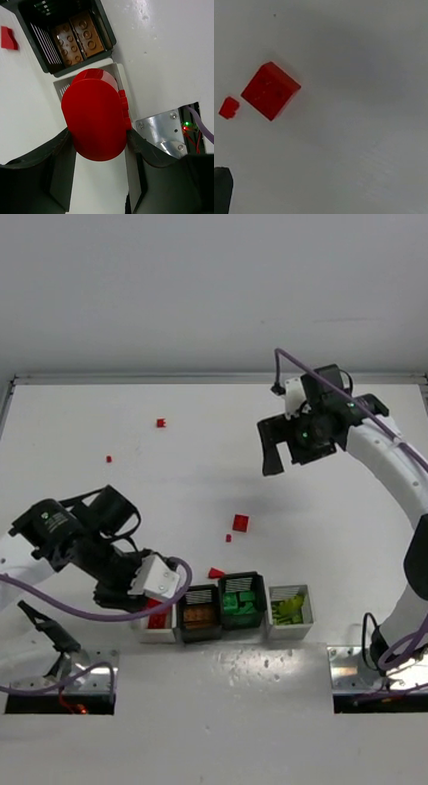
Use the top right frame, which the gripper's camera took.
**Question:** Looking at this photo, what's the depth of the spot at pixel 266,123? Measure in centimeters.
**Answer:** 33

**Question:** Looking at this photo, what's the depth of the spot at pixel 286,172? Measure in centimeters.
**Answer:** 34

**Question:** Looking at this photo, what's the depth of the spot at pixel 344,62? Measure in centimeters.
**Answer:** 30

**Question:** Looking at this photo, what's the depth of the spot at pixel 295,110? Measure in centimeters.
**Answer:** 32

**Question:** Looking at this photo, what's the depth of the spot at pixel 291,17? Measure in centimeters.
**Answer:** 31

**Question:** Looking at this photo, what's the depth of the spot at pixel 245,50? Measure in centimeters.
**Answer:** 32

